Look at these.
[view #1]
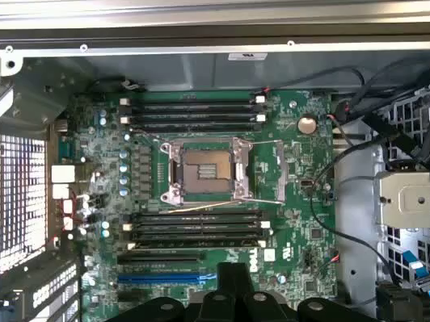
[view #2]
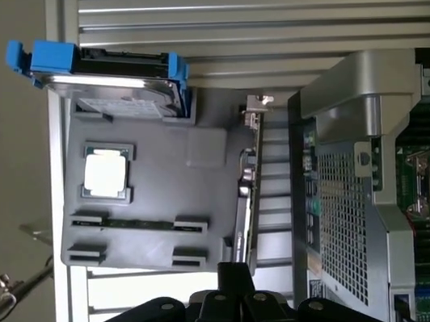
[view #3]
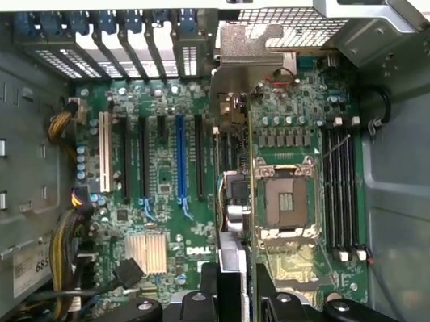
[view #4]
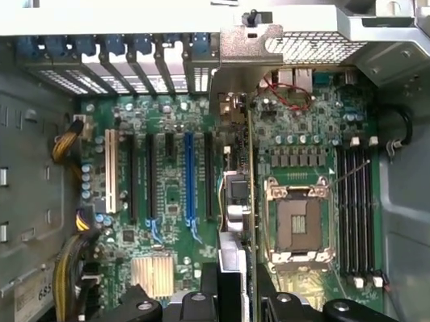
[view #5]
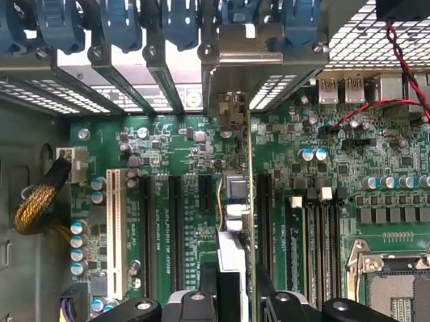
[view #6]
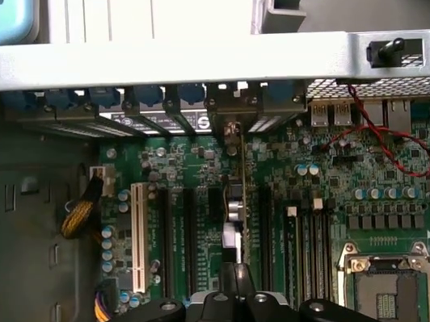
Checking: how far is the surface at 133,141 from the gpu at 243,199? 12.0 cm or so.
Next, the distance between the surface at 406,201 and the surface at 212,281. That's roughly 17.1 cm.
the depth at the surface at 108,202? 26.4 cm or so.
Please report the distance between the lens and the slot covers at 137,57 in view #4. Its depth is about 23.3 cm.
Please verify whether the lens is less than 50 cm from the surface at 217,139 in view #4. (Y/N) Y
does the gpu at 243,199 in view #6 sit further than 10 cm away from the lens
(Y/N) Y
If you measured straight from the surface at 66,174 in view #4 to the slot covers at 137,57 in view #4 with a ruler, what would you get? Somewhere around 15.3 cm.
